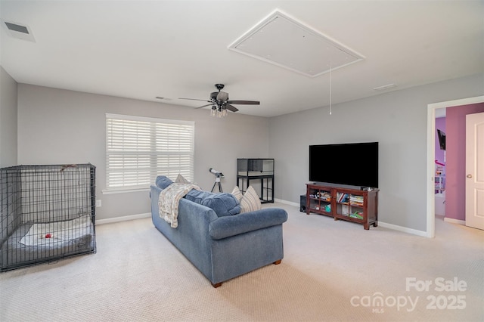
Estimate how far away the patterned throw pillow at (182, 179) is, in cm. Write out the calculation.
Edges: (174, 181), (191, 182)
Real size ~ 29.2 cm
Apparent size = sqrt((191 - 174)**2 + (182 - 181)**2) = 17 px
Focal length ~ 230 px
Depth = focal length * real size / apparent size = 230 * 29.2 / 17 = 395.1 cm
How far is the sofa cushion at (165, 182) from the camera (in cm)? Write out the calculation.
Edges: (155, 182), (173, 182)
Real size ~ 29.6 cm
Apparent size = 173 - 155 = 18 px
Depth = focal length * real size / apparent size = 230 * 29.6 / 18 = 378.2 cm
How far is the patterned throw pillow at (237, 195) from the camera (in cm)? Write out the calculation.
Edges: (235, 185), (239, 202)
Real size ~ 20.1 cm
Apparent size = sqrt((239 - 235)**2 + (202 - 185)**2) = 17 px
Depth = focal length * real size / apparent size = 230 * 20.1 / 17 = 271.9 cm
